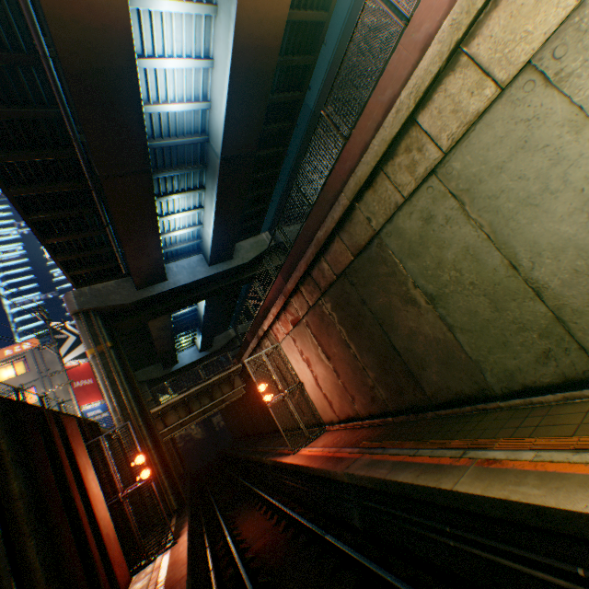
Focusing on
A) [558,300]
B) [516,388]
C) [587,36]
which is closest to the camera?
[587,36]

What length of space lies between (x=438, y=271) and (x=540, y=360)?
2.49 m

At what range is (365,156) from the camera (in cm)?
683

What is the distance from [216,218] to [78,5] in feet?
37.5

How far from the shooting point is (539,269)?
16.4 ft

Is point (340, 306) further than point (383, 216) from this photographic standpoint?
Yes

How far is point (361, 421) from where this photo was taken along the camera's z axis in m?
11.5

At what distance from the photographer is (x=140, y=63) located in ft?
35.1

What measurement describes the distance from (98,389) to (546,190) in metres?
36.3

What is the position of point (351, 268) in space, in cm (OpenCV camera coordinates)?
(172, -80, 894)

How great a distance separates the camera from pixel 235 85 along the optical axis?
1192 cm

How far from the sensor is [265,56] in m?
11.6

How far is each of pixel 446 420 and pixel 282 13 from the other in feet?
46.8

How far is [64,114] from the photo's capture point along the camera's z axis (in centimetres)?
1019

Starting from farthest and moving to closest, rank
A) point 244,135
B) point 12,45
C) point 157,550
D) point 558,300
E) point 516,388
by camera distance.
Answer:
point 244,135
point 157,550
point 12,45
point 516,388
point 558,300

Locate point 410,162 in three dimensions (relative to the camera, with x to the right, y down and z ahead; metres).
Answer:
(2.43, -2.76, 6.16)

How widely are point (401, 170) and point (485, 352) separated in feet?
14.3

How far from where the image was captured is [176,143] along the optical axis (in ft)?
46.5

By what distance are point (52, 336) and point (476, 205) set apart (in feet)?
82.4

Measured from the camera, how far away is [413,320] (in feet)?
25.3

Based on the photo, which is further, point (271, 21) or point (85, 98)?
point (271, 21)

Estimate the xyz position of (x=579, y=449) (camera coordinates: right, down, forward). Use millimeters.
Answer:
(3918, 2133, 4051)

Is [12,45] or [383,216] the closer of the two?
[383,216]
